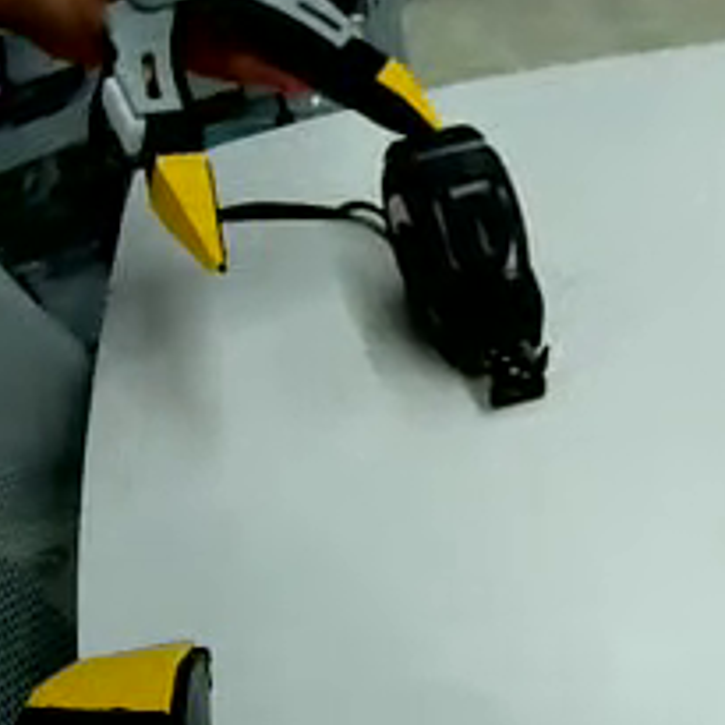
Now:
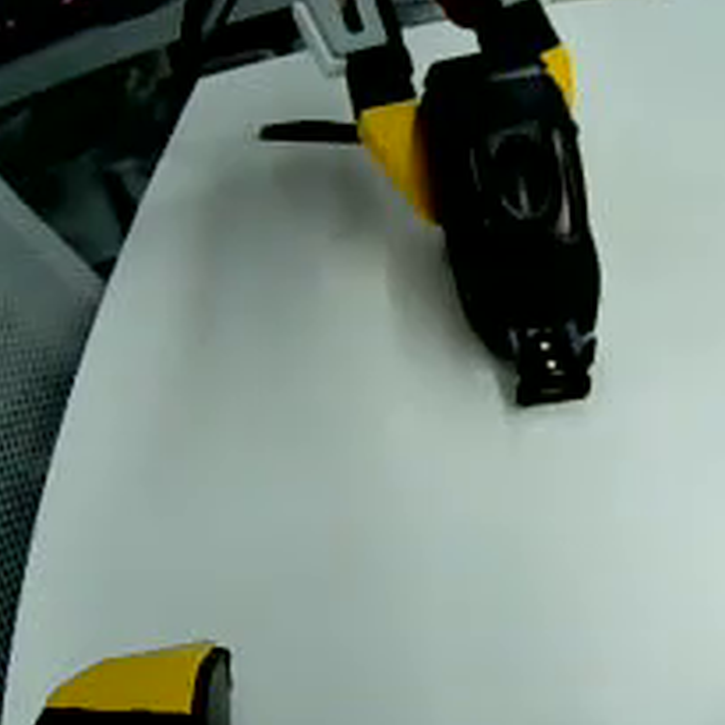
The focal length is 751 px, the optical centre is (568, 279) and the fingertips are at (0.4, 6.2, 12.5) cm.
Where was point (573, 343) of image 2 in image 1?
[529, 354]
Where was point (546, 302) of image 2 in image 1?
[500, 330]
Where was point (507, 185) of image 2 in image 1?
[470, 231]
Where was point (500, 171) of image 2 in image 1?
[463, 220]
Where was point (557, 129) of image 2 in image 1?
[501, 185]
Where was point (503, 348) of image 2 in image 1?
[471, 366]
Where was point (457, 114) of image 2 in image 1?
[412, 182]
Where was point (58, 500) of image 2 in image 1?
[90, 542]
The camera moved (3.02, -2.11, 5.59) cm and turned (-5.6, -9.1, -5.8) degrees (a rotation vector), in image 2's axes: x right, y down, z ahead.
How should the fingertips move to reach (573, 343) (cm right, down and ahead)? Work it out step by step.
In image 1: (529, 354)
Lens distortion: small
Without the rotation = (529, 354) rotated by (5.6, 9.1, 5.8) degrees = (645, 282)
Disparity in x = 645 - 573 = 72 px
Pixels from centre = 645 - 568 = 77 px
Depth = (focal length · move right - pixels from centre · move ahead) / disparity = (751 · 3.02 - 77 · 5.59) / 72 = (2268.02 - 430.43) / 72 = 1837.59 / 72 = 25.5 cm
Right of the camera = (x - centre x) · depth / focal length = (573 - 568) · 25.5 / 751 = 0.2 cm
Down from the camera = (y - centre y) · depth / focal length = (343 - 279) · 25.5 / 751 = 2.2 cm
From the fingertips = (right, down, depth) - fingertips = (0.2, 2.2, 25.5) - (0.4, 6.2, 12.5) = (-0.2, -4.0, 13.0) cm
Is that point where the fingertips would close? no
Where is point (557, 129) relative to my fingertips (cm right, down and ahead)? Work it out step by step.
In image 1: (501, 185)
Lens distortion: small
Without the rotation = (501, 185) rotated by (5.6, 9.1, 5.8) degrees = (634, 109)
Disparity in x = 634 - 557 = 77 px
Pixels from centre = 634 - 568 = 66 px
Depth = (focal length · move right - pixels from centre · move ahead) / disparity = (751 · 3.02 - 66 · 5.59) / 77 = (2268.02 - 368.94) / 77 = 1899.08 / 77 = 24.7 cm
Right of the camera = (x - centre x) · depth / focal length = (557 - 568) · 24.7 / 751 = -0.4 cm
Down from the camera = (y - centre y) · depth / focal length = (129 - 279) · 24.7 / 751 = -4.9 cm
From the fingertips = (right, down, depth) - fingertips = (-0.4, -4.9, 24.7) - (0.4, 6.2, 12.5) = (-0.8, -11.1, 12.2) cm
Is that point where the fingertips would close? no
